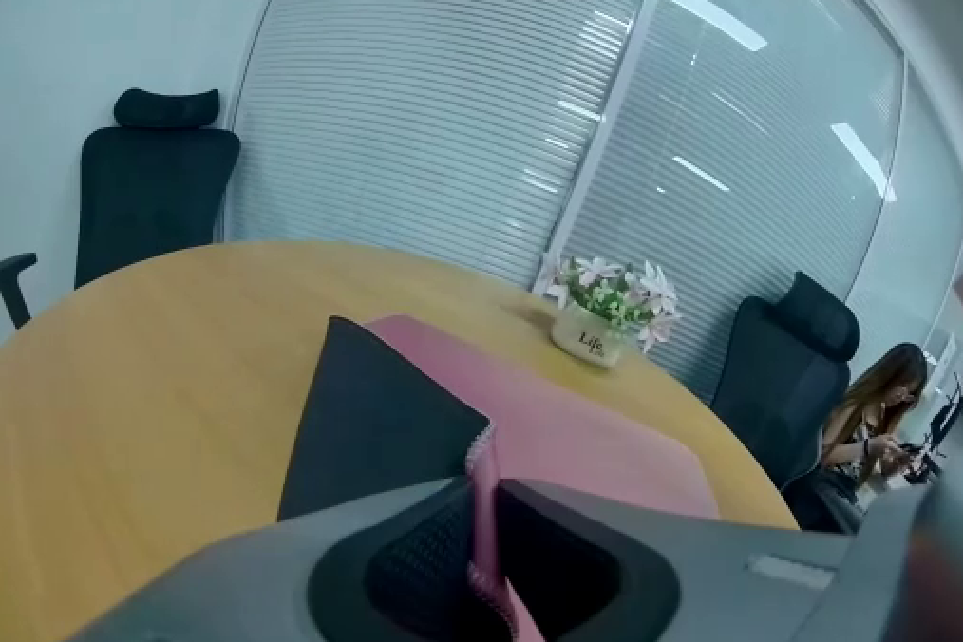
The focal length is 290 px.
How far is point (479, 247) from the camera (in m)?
0.76
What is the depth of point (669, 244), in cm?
67.5
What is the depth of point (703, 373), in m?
0.80
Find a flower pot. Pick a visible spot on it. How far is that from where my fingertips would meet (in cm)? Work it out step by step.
Where the fingertips would meet: at (496, 474), depth ≈ 11.0 cm
Flower pot: at (585, 335), depth ≈ 45.2 cm
Ahead = object depth - fingertip depth = 45.2 - 11.0 = 34.2 cm
Right of the fingertips ≈ 17.0 cm
Down from the fingertips ≈ -6.5 cm
Total distance = sqrt(ahead^2 + right^2 + down^2) = sqrt(34.2^2 + 17.0^2 + (-6.5)^2) = 38.7 cm
